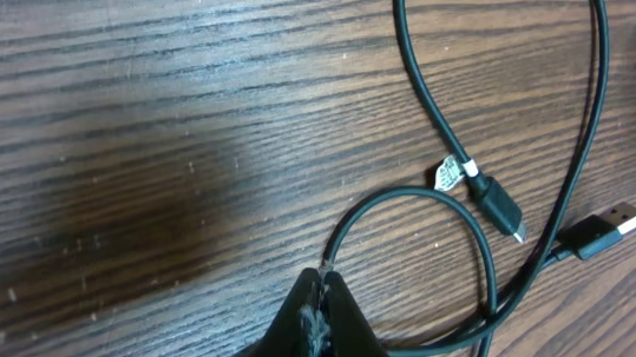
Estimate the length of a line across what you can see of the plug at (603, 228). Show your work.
True size ≈ 1.2 cm
Edges: (597, 216), (612, 244)
Apparent size = √((612 - 597)² + (244 - 216)²) = 32 px
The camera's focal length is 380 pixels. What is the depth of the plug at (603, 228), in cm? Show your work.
Distance from the camera = focal length × true size / apparent size = 380 × 1.2 / 32 = 14.2 cm
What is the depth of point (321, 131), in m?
0.12
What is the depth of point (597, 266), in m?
0.17
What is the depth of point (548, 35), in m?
0.16
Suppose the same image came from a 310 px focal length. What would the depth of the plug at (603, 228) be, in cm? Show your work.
Distance from the camera = focal length × true size / apparent size = 310 × 1.2 / 32 = 11.6 cm
